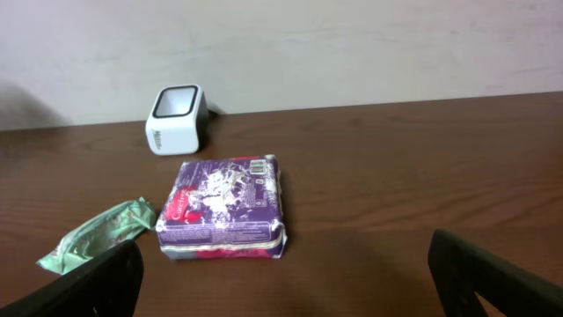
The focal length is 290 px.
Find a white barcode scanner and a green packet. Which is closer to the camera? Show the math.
White barcode scanner: at (179, 118), depth ≈ 46.9 cm
Green packet: at (118, 224), depth ≈ 33.3 cm
Compare the depths: 33.3 < 46.9
Closer: green packet
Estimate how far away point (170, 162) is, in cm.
47.9
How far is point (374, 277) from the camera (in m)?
0.266
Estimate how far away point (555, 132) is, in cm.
44.0
